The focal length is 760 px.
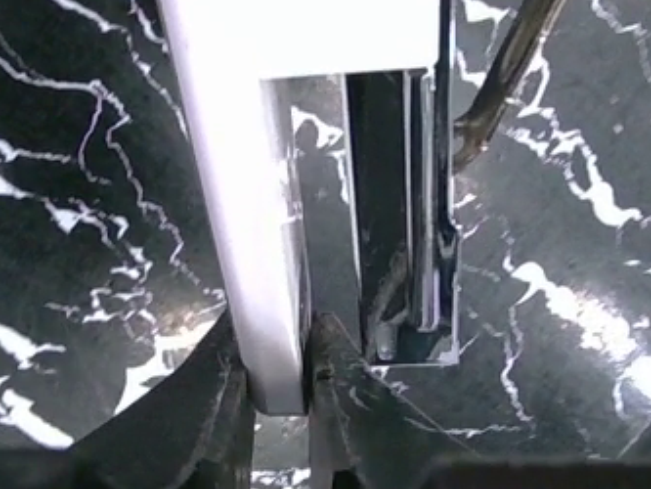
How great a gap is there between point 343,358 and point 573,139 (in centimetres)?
14.9

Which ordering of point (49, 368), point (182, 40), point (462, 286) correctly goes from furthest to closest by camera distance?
point (462, 286), point (49, 368), point (182, 40)

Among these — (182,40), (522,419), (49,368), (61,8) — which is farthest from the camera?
(522,419)

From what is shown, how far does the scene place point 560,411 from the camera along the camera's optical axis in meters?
0.26

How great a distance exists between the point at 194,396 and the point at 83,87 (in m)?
0.12

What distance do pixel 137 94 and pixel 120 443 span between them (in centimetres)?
12.8

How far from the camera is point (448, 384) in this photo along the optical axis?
24.5cm

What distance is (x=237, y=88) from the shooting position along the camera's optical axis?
0.267 feet

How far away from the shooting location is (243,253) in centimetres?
9.8

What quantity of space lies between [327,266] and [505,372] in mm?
74

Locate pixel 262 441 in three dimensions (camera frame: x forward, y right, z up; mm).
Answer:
(229, -19, -59)

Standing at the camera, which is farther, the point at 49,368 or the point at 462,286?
the point at 462,286

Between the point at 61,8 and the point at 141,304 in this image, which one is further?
the point at 141,304

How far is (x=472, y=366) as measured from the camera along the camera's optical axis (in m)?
0.25

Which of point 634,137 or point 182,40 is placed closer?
point 182,40

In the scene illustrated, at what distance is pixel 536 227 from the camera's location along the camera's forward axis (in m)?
0.24

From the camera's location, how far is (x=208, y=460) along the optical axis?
0.08m

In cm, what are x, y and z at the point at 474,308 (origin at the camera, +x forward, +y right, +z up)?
(24.1, 4.6, -2.0)

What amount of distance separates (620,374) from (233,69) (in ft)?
0.74

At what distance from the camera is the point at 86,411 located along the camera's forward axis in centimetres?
20.9

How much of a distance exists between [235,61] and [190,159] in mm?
125

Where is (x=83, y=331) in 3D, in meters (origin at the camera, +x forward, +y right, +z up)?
(0.203, -0.065, -0.023)

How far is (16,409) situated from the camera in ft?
0.66
